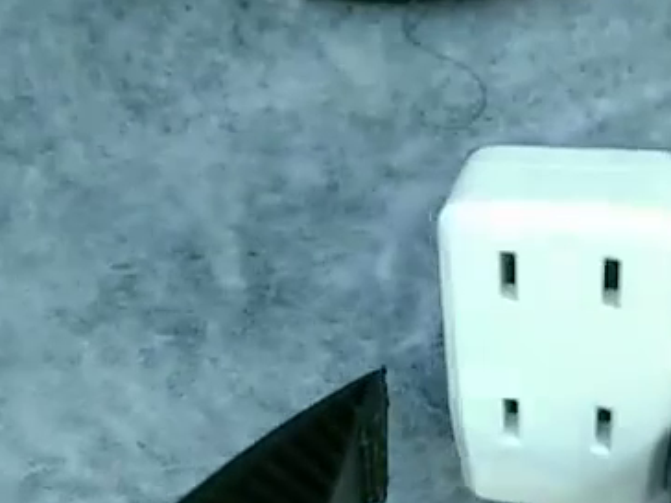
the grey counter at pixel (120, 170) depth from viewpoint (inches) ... 4
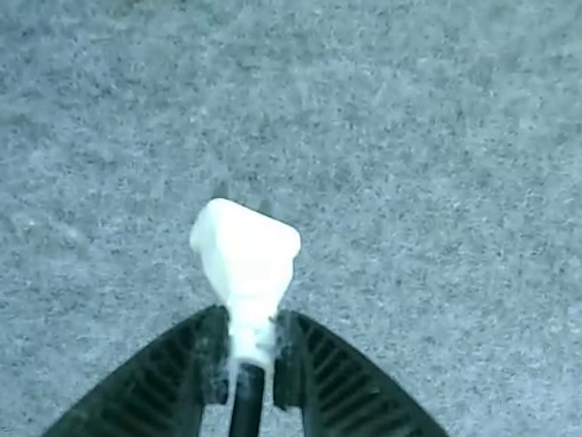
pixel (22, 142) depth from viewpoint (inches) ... 8
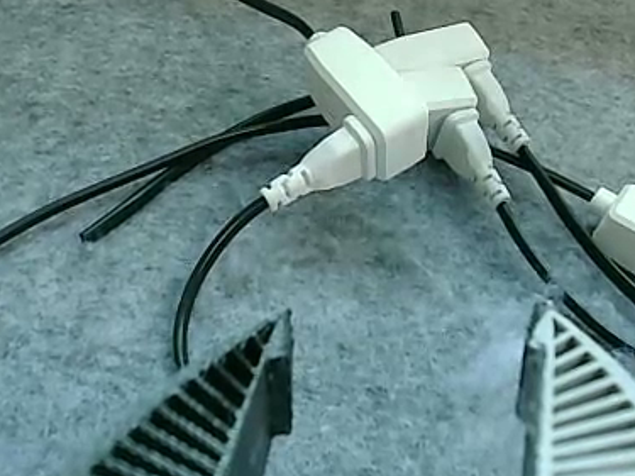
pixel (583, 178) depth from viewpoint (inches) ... 12
